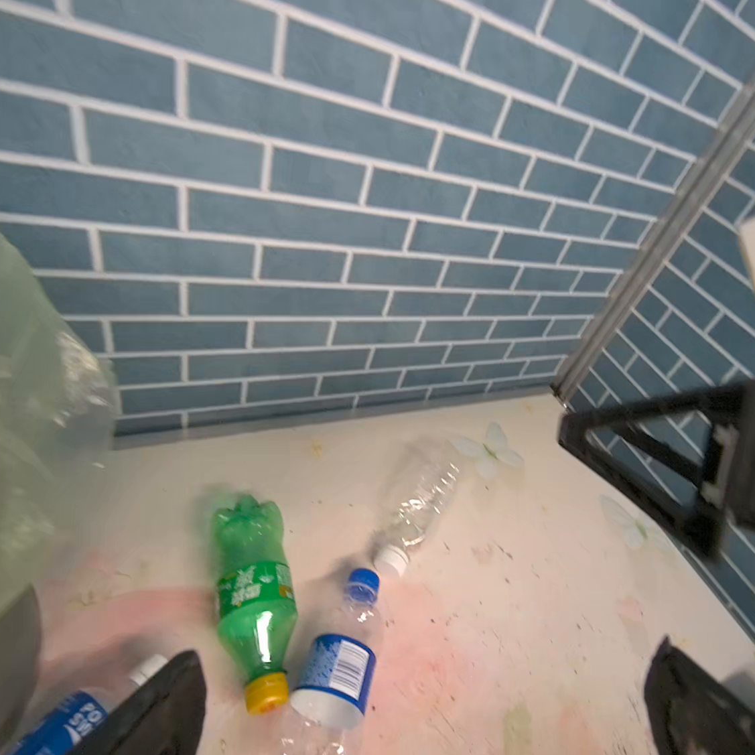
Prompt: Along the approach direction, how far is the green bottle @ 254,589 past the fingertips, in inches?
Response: About 7.9 in.

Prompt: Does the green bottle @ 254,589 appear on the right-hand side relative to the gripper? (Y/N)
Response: N.

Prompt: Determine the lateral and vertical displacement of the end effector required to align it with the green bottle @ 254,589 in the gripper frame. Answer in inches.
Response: 5.1 in left / 7.6 in down.

